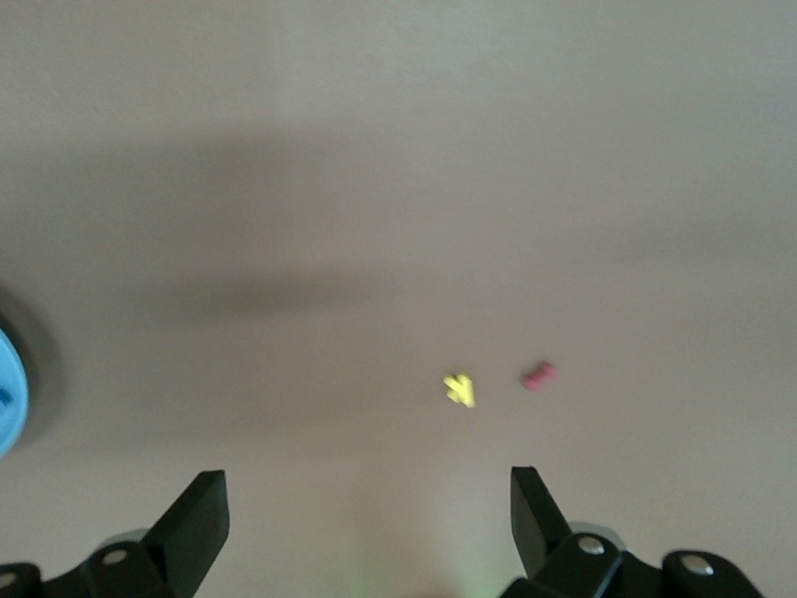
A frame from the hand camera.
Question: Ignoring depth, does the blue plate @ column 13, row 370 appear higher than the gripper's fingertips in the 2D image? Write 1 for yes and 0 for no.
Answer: 1.

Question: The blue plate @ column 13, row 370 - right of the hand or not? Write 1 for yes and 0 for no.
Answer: 0

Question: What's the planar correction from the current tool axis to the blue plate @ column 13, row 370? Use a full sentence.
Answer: Aligning the claw with the blue plate @ column 13, row 370 in the gripper's frame takes 316 millimeters to the left and 27 millimeters down.

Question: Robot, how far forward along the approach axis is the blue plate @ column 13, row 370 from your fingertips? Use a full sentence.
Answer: Measured along the approach axis, the fingertips are short of the blue plate @ column 13, row 370 by 243 millimeters.

